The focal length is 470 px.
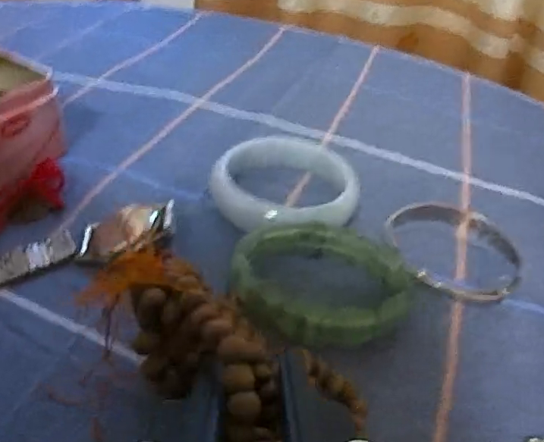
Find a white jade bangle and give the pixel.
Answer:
(286,182)

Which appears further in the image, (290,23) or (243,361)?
(290,23)

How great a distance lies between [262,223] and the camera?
0.200 meters

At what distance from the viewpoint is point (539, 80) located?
0.653m

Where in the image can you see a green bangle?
(320, 292)

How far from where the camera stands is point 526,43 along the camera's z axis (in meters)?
0.646

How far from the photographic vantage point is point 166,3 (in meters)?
0.887

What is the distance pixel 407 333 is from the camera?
0.172 metres

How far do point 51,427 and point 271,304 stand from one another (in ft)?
0.285

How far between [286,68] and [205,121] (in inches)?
4.40

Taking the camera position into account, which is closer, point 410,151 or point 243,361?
point 243,361

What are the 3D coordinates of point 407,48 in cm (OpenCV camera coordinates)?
(23.7, -29.9, 74.4)

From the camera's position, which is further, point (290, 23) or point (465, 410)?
point (290, 23)

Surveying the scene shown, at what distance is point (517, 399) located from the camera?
15.0 cm

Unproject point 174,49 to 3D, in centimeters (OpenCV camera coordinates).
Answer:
(-8.2, -14.9, 37.8)

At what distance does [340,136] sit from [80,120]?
16.5 centimetres

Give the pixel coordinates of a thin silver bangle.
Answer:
(453, 246)

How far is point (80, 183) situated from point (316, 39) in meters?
0.280

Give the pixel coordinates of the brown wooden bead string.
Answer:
(214, 330)

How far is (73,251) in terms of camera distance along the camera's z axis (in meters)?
0.186

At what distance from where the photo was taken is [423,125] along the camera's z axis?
0.311 meters
